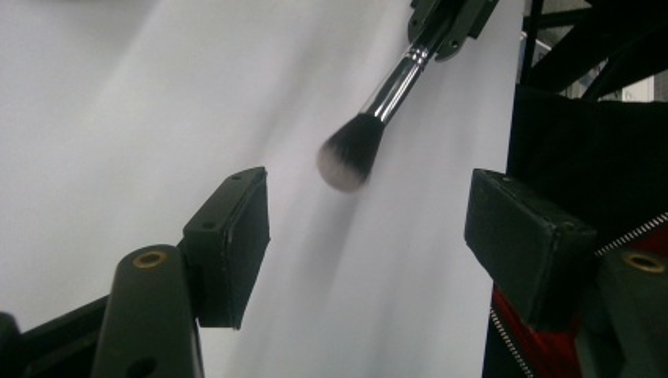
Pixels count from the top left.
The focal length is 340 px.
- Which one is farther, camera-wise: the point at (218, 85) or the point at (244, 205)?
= point at (218, 85)
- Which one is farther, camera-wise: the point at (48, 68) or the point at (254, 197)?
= point at (48, 68)
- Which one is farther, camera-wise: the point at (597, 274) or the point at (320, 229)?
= point at (320, 229)
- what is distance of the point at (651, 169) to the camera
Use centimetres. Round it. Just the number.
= 24
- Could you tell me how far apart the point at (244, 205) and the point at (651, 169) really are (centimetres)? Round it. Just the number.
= 29
